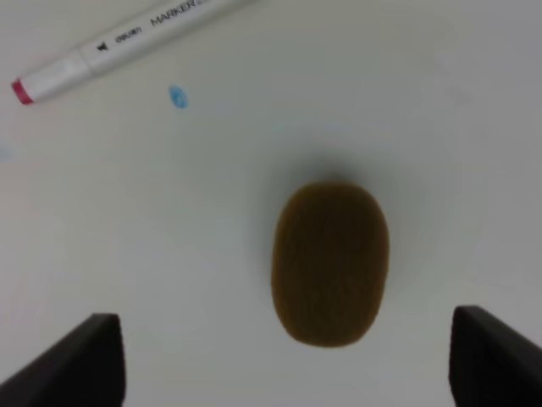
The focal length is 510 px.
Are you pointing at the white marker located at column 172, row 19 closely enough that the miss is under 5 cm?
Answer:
No
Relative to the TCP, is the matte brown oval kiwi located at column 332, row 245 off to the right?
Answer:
Yes
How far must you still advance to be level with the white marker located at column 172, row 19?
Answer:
155 mm
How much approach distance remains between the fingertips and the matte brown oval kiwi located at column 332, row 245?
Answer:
111 mm
